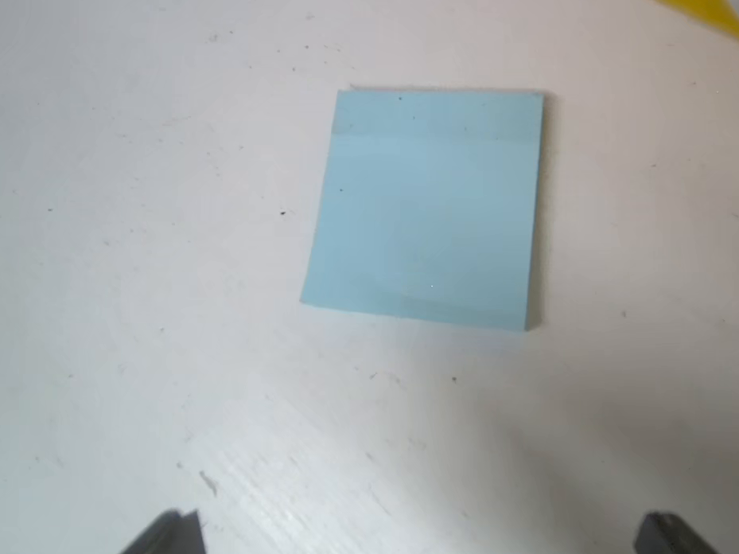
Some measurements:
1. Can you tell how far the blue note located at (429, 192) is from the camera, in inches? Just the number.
7.5
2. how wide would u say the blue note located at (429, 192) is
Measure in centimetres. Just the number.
7.7
